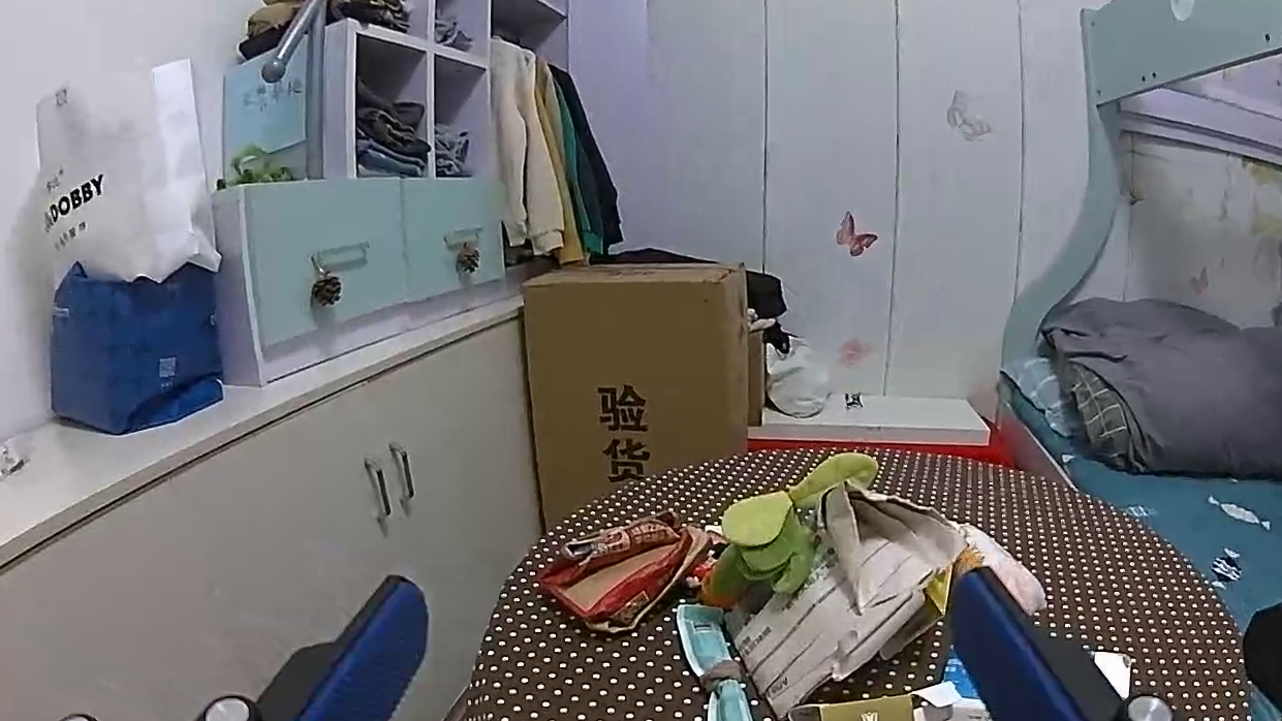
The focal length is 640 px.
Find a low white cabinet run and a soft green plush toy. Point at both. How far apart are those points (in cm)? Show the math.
Low white cabinet run: pixel (184, 592), depth ≈ 53.1 cm
Soft green plush toy: pixel (770, 540), depth ≈ 38.0 cm
Difference in the image plane ≈ 63.3 cm
Depth difference = 53.1 - 38.0 = 15.1 cm
Straight-line distance = √(difference in the image plane² + depth difference²) = √(63.3² + 15.1²) = 65.1 cm
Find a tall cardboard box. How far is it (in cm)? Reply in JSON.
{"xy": [637, 358], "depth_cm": 132.3}
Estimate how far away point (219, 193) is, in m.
0.706
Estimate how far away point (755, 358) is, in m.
1.713
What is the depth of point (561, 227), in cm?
148.1
